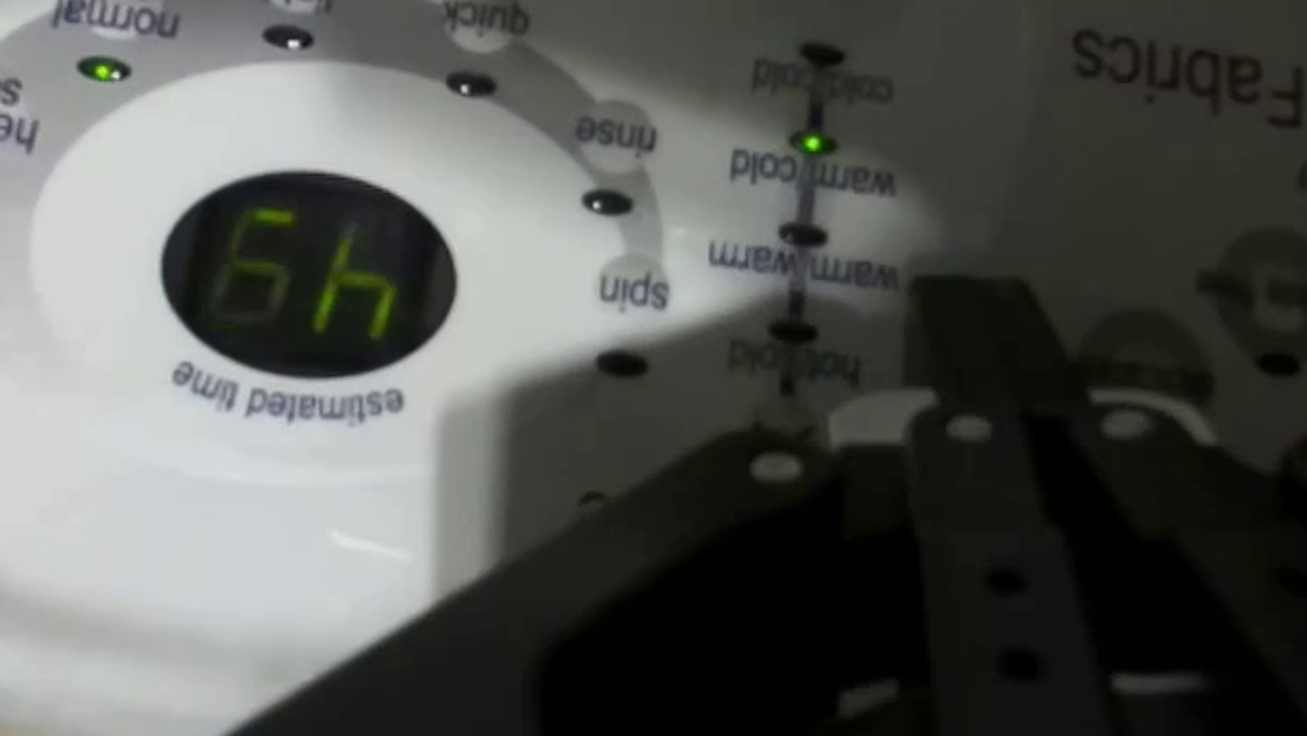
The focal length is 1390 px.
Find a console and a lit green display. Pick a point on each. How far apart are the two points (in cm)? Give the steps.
Console: pixel (322, 568), depth ≈ 15.8 cm
Lit green display: pixel (307, 275), depth ≈ 16.6 cm
Gap in the image plane ≈ 3.3 cm
Depth gap = 16.6 - 15.8 = 0.8 cm
Distance = √(gap in the image plane² + depth gap²) = √(3.3² + 0.8²) = 3.4 cm
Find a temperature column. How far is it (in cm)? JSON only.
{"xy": [804, 235], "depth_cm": 17.6}
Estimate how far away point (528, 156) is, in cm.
17.4
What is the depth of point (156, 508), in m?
0.157
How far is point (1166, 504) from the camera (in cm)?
11.3
